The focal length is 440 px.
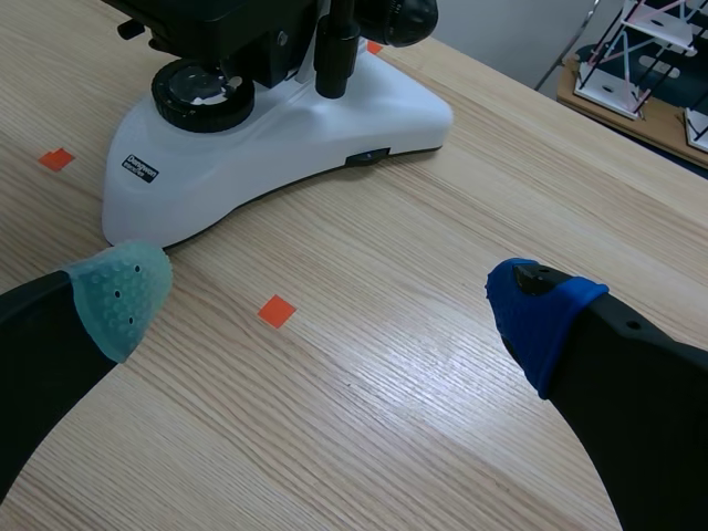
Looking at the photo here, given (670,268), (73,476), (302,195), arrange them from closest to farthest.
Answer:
(73,476), (302,195), (670,268)

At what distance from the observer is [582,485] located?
0.277 metres

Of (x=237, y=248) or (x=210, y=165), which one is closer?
(x=210, y=165)

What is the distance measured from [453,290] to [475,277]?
0.079 feet

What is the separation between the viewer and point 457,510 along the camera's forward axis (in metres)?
0.258

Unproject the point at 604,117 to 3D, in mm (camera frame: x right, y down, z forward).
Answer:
(607, -363, 1068)

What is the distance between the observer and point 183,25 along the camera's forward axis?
0.176m

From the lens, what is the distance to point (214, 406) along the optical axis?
0.265m

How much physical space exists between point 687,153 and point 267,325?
45.87 inches

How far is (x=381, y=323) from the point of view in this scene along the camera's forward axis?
0.312m

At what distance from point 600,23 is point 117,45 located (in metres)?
1.262

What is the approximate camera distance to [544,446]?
0.940 ft

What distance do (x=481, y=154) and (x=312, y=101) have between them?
0.182 metres

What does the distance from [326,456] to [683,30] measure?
4.281 feet

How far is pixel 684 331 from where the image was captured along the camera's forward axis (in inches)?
13.90

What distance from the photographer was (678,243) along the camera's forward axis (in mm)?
402

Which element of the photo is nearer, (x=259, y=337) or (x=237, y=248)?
(x=259, y=337)

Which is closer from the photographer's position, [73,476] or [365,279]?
[73,476]

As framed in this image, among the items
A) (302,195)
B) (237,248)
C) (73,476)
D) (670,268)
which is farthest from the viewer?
(670,268)

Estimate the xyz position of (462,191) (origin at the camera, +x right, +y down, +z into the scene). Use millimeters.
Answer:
(92, -64, 391)

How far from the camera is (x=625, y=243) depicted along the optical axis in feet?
1.282

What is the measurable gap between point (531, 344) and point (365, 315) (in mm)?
216

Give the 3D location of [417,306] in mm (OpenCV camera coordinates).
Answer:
(42, 33, 324)
